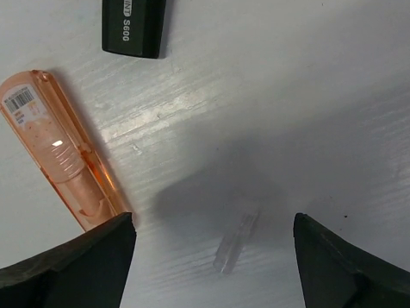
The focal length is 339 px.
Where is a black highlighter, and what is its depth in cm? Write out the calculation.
Position in the image: (134, 14)
Opposite edges: (102, 14), (164, 16)
Size in pixels = √((164 - 102)² + (16 - 14)²) = 62 px
Actual size ≈ 2.4 cm
Distance = focal length × actual size / size in pixels = 339 × 2.4 / 62 = 13.1 cm
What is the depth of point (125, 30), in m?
0.132
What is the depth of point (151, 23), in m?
0.132
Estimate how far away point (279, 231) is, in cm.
15.8
